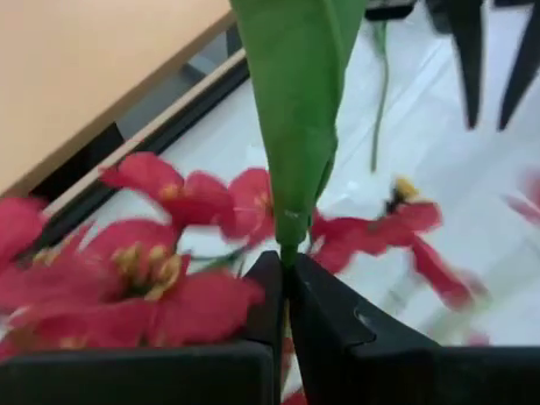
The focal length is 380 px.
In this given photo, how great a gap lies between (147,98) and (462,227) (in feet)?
1.35

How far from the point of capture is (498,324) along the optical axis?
379 millimetres

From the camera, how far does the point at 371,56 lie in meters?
0.54

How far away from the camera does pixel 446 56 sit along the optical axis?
1.799 feet

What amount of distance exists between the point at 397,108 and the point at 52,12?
1.639 ft

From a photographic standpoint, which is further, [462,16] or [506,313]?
[506,313]

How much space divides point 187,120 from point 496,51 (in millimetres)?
453

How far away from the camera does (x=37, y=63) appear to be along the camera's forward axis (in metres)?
0.48

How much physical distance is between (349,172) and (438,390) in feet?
1.40

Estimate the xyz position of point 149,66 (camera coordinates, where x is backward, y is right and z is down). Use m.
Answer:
(-0.485, -0.158, -0.177)

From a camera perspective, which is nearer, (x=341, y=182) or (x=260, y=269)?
(x=260, y=269)

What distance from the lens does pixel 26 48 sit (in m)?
0.49

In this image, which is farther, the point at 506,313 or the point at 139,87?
the point at 139,87

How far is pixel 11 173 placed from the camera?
0.40 m

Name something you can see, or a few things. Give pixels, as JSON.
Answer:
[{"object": "red spray", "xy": [286, 220]}]

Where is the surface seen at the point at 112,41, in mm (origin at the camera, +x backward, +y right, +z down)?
(-501, -215, -220)

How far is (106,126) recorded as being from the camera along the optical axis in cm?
46.2

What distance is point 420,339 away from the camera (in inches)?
2.45
